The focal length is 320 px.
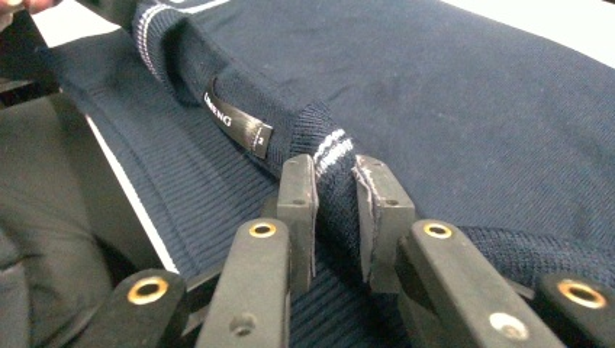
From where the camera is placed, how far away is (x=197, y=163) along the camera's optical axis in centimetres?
18.1

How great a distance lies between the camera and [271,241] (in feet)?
0.22

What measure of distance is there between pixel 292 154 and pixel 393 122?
94 mm

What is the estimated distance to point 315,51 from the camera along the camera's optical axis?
25.9 centimetres

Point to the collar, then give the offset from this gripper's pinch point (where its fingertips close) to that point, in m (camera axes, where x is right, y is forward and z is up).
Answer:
(327, 154), offset (-0.001, 0.003, 0.016)

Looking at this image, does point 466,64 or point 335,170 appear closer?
point 335,170

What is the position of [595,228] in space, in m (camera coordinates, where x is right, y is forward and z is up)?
(0.146, 0.158, -0.027)

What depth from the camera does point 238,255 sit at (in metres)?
0.06

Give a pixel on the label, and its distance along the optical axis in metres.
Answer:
[240, 118], 0.161 metres

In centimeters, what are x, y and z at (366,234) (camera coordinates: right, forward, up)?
(1.7, 8.9, -1.7)

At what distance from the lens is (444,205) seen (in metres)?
0.17

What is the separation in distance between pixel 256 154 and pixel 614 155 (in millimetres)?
211

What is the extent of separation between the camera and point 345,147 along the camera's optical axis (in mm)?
115

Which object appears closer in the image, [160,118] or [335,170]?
[335,170]

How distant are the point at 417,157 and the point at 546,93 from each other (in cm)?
12.4

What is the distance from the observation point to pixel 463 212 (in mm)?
162

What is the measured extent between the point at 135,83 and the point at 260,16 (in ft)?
0.45

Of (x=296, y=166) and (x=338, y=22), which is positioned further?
(x=338, y=22)

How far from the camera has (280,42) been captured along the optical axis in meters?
0.27
